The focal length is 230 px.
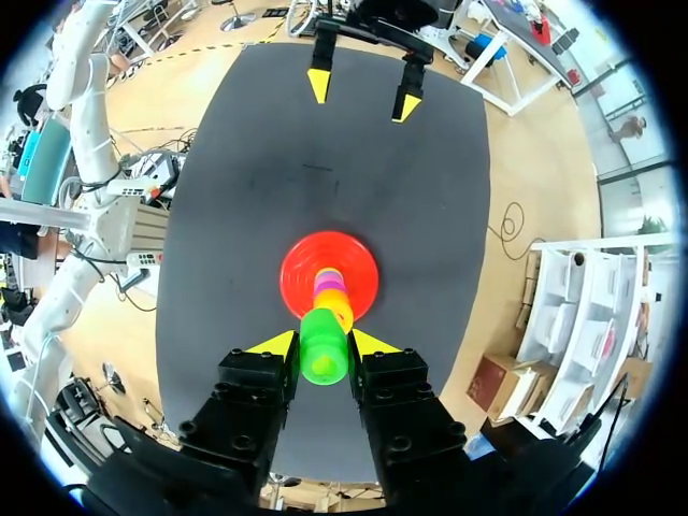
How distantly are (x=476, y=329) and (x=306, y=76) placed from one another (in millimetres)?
1628

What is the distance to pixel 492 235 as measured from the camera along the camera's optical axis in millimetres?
1233

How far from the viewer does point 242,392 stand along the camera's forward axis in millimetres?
77

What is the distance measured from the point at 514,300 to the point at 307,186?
5.562 ft

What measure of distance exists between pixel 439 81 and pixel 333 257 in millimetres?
528

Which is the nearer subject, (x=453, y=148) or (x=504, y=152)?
(x=453, y=148)

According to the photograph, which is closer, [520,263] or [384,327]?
[384,327]

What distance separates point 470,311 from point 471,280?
2.77 inches

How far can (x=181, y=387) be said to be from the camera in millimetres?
395

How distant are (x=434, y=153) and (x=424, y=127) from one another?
0.212ft

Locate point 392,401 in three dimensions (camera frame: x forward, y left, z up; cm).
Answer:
(7.5, -2.5, -6.1)

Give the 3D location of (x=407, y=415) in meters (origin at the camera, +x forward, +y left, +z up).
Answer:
(0.065, -0.029, -0.062)

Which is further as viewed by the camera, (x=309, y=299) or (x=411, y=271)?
(x=411, y=271)

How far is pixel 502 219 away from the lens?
4.039 feet

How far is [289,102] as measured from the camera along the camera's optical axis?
405 millimetres

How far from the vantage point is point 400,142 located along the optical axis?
41.2 centimetres

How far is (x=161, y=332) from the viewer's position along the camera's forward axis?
0.393m

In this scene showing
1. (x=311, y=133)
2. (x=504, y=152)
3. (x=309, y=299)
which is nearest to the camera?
(x=309, y=299)

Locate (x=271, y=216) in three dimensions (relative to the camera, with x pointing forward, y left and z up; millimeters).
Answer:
(404, 110, 64)

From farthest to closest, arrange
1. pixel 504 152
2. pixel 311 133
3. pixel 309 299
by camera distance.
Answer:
pixel 504 152 > pixel 311 133 > pixel 309 299

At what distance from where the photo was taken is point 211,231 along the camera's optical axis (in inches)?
15.74

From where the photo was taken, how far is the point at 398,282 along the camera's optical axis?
0.414 metres

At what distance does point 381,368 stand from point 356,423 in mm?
476
